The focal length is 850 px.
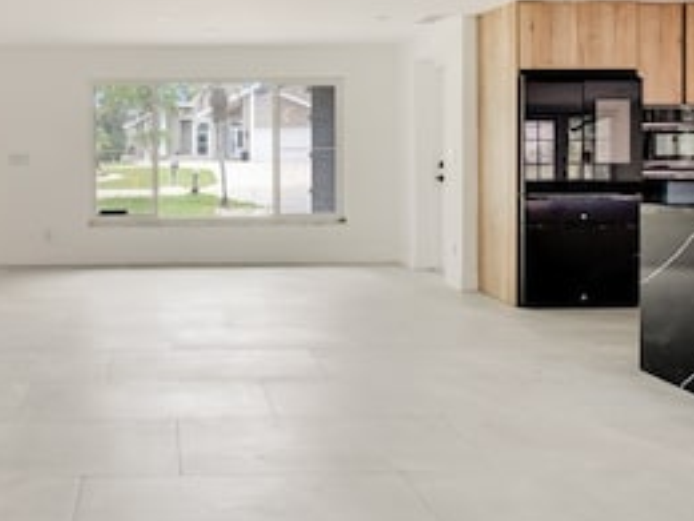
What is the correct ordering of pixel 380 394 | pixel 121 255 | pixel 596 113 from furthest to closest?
pixel 121 255 → pixel 596 113 → pixel 380 394

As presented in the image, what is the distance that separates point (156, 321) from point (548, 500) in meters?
3.60

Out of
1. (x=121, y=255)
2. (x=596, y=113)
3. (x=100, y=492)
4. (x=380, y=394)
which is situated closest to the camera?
(x=100, y=492)

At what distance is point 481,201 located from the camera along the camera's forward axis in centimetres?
802

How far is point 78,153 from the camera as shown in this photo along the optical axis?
8.96 metres

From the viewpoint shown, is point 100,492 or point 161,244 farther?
point 161,244

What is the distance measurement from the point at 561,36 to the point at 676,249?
282 cm

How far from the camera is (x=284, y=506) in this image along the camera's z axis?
318 cm

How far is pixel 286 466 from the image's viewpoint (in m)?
3.56

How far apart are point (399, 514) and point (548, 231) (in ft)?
14.8

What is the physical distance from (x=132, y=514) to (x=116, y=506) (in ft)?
0.30

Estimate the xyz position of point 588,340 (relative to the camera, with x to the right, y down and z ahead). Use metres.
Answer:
(1.51, 0.49, 6.20)

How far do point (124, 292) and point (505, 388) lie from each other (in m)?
3.86

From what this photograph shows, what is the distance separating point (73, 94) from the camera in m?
8.86

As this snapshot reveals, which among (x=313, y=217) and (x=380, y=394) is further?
(x=313, y=217)

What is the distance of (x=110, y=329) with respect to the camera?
235 inches

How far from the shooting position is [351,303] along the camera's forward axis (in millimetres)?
7356

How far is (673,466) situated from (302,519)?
1633mm

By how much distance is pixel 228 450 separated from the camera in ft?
12.1

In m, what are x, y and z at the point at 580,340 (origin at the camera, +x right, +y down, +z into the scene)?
(1.46, 0.49, 6.19)

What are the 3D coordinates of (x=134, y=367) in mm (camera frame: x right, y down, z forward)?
(-1255, 633, 4991)

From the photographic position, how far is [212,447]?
146 inches

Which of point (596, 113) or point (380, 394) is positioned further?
point (596, 113)
